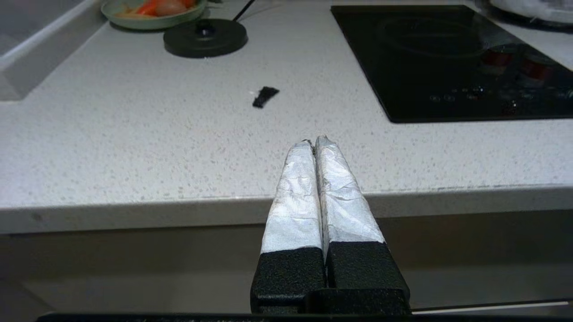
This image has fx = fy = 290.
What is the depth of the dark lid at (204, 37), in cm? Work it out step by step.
Physical size ≈ 13.4 cm
Edges: (164, 41), (246, 34)
Size in the image = sqrt((246 - 164)^2 + (41 - 34)^2) = 82 px
Depth = focal length * physical size / size in the image = 290 * 13.4 / 82 = 47.4 cm
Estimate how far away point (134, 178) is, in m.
0.27
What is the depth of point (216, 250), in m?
0.34
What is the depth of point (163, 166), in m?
0.28
